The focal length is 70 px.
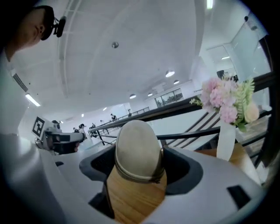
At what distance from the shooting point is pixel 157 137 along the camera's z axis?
527 millimetres

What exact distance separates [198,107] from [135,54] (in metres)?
3.317

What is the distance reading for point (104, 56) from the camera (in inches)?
74.57

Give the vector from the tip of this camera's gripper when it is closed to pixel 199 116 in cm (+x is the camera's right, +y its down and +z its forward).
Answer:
(147.1, 1.5, 118.2)

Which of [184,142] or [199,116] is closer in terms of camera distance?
[199,116]

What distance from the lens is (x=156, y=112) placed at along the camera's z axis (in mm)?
448

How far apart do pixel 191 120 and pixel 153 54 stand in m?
3.264

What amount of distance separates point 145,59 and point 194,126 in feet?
11.516

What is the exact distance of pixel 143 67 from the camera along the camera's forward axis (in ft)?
10.822

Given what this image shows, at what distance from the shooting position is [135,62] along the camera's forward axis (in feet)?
9.256

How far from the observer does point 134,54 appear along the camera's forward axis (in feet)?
7.574

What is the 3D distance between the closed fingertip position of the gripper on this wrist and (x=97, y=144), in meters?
1.494

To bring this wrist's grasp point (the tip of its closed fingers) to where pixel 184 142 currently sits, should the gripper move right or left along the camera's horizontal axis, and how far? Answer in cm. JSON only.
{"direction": "right", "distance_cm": 127.5}

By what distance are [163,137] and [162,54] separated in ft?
12.706

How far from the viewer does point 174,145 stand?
1.802 meters

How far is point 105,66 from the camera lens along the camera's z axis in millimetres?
2390

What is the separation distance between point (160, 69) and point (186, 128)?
155.68 inches

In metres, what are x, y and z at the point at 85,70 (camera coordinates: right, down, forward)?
(-2.268, -1.785, 2.024)

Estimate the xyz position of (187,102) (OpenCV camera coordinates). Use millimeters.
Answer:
(266, -57, 316)

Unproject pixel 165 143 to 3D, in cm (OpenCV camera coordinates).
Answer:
(88.9, 101.9, 206.7)

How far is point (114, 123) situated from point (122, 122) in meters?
0.180

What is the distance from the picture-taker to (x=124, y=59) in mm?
2473
